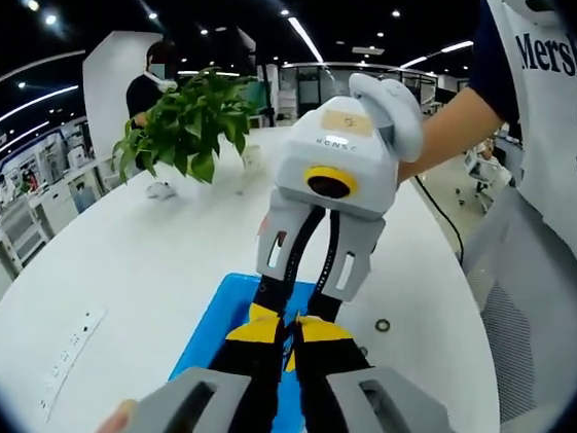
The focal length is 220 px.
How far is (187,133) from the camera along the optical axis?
16.91 inches

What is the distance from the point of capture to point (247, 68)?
1.59 metres

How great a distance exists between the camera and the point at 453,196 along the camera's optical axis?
2.06 m

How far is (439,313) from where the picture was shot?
221 millimetres

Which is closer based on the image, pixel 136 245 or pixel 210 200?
pixel 136 245

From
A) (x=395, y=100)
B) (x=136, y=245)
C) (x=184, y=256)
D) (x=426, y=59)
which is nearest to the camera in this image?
(x=395, y=100)

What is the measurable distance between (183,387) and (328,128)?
121 mm

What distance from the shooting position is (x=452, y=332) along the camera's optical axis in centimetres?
19.0

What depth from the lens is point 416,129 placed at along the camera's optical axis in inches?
3.86

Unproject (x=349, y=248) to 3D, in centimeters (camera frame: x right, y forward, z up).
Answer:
(4.2, 14.5, -2.2)

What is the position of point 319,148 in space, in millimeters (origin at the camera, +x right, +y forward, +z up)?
(15, 100, 33)

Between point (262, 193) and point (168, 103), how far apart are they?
0.36m

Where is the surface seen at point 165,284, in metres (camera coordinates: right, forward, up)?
(-0.204, 0.304, -0.112)

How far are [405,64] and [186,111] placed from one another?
6.74 meters

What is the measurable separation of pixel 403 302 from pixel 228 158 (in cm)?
85.7

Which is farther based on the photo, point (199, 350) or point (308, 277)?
point (308, 277)

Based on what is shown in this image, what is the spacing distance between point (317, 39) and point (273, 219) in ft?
19.37

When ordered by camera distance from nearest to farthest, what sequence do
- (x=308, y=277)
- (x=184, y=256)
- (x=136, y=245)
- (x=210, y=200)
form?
(x=308, y=277)
(x=184, y=256)
(x=136, y=245)
(x=210, y=200)

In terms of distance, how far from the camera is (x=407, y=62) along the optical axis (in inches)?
169.21

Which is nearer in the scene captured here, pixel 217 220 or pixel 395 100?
pixel 395 100

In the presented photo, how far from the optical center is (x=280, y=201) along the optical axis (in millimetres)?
162

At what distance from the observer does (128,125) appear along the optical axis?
42.6cm

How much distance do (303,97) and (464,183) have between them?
5012mm
